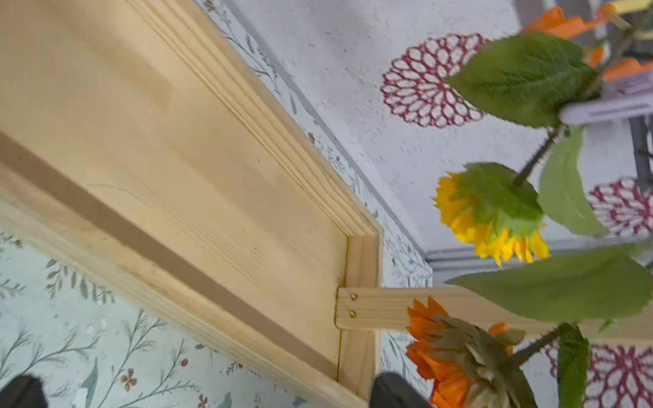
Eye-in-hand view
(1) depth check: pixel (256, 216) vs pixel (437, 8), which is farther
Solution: Of pixel (256, 216) and pixel (437, 8), the one sitting further away is pixel (437, 8).
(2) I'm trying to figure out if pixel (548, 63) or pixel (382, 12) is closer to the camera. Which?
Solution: The nearer to the camera, of pixel (548, 63) and pixel (382, 12), is pixel (548, 63).
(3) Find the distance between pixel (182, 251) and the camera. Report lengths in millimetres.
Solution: The z-distance from the camera to pixel (182, 251) is 354 millimeters.
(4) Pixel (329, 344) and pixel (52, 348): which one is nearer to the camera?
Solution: Depth-wise, of pixel (329, 344) and pixel (52, 348), the nearer is pixel (52, 348).
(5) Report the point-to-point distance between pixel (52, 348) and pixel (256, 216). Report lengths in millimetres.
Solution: A straight line from pixel (52, 348) to pixel (256, 216) would be 244 millimeters long.
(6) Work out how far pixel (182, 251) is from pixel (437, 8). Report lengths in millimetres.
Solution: Straight-line distance, pixel (182, 251) to pixel (437, 8): 416 millimeters.
